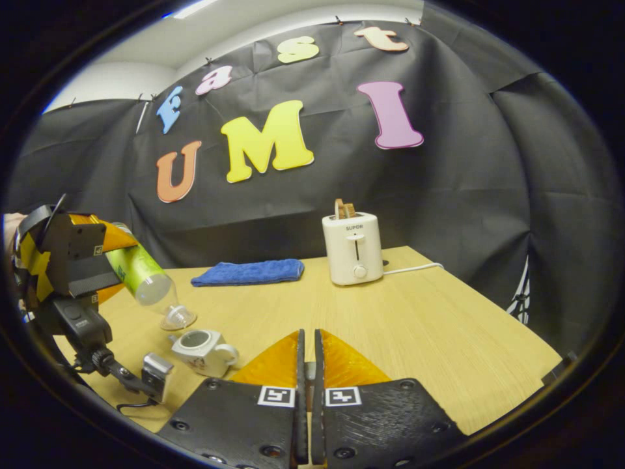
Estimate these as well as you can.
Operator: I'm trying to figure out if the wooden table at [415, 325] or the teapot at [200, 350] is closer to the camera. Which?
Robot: The teapot.
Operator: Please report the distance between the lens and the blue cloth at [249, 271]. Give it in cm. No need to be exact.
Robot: Approx. 60 centimeters.
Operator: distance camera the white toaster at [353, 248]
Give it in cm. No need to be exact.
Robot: Approx. 43 centimeters.
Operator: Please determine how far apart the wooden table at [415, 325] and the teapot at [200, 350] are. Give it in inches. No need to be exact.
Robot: Approx. 11 inches.
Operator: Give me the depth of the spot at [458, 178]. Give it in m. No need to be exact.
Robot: Approx. 0.52 meters.
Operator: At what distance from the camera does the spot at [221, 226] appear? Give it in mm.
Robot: Approx. 758 millimeters.
